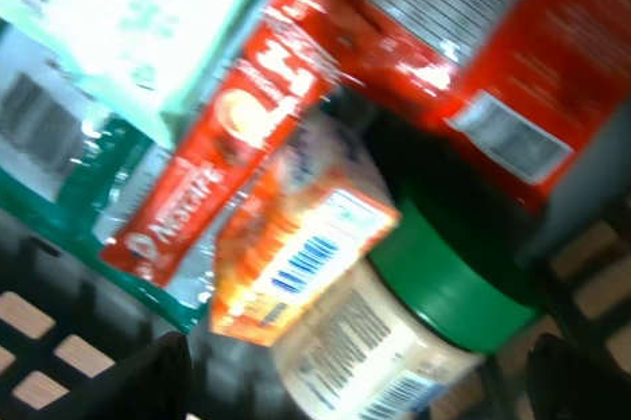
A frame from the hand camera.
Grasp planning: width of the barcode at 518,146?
about 1.9 cm
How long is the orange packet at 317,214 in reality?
about 7.9 cm
